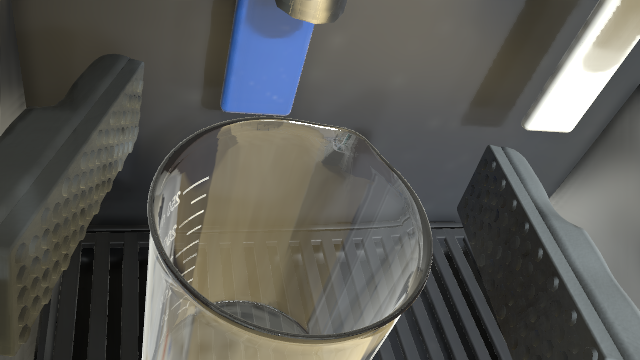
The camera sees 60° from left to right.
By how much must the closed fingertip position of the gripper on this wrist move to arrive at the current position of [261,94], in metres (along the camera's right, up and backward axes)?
(-0.016, 0.014, -0.017)

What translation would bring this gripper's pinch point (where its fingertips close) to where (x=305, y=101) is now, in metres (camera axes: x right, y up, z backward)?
(-0.004, 0.019, -0.068)

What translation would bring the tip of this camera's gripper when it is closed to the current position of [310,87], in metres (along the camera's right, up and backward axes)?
(-0.002, 0.023, -0.064)

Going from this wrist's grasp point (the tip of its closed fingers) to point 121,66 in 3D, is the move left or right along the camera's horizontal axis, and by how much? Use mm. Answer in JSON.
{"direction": "left", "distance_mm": 43}

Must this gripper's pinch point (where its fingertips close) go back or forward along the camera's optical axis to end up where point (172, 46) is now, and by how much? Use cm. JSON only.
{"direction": "forward", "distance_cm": 3.8}

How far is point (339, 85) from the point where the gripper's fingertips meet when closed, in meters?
0.071

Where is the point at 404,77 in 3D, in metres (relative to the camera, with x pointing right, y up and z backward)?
(0.033, 0.040, -0.216)

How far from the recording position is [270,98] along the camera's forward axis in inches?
6.48

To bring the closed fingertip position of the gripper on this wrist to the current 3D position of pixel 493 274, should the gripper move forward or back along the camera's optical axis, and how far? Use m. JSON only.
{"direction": "back", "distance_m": 0.019}

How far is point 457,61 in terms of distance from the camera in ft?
0.708

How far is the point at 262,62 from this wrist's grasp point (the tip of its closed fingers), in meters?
0.027

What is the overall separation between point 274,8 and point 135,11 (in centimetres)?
5.5

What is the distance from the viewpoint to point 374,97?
0.722ft

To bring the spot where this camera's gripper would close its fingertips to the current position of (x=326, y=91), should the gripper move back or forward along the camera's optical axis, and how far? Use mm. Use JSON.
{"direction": "forward", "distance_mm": 67}

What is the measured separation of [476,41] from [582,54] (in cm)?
4.2

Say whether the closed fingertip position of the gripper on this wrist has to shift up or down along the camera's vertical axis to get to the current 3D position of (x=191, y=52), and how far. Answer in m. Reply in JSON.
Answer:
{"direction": "up", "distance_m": 0.032}

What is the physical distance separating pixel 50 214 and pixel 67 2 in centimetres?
10.7

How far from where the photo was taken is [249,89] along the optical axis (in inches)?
6.32

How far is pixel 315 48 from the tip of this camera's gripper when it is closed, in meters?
0.062

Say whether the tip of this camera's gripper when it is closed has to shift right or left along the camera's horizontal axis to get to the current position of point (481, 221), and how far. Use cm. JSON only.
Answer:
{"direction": "right", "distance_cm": 4.2}
